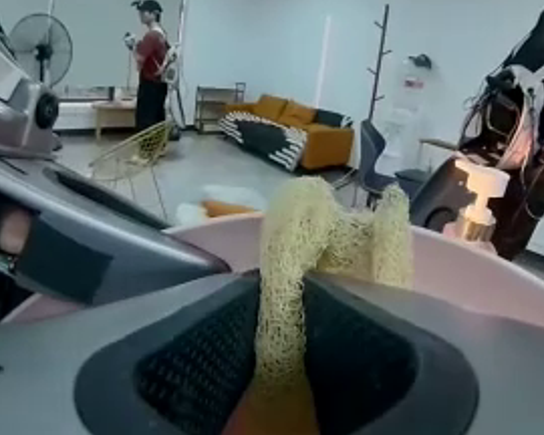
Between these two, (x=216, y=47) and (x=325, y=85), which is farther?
(x=216, y=47)

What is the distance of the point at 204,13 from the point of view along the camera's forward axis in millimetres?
3532

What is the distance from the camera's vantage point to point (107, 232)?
3.73 inches

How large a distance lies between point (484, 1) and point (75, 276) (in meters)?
3.006

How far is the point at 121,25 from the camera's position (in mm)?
3151

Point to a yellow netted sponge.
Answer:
(297, 262)

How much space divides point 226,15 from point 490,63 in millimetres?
3501

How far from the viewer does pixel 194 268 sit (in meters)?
0.113

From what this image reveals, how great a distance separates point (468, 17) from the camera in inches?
74.41

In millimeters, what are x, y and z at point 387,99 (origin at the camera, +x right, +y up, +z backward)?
(1072, 1036, -2515)

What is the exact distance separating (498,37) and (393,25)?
1.001 m

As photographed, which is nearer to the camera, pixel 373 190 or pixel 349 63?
pixel 373 190

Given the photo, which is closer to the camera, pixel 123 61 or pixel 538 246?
pixel 538 246

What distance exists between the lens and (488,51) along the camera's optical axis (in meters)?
1.879

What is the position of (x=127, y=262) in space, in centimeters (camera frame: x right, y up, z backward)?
(-4.8, -1.7, -10.1)

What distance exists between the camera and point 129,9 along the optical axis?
3.086 meters

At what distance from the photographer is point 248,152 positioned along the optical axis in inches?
143.36

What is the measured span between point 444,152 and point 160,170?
246.8 cm
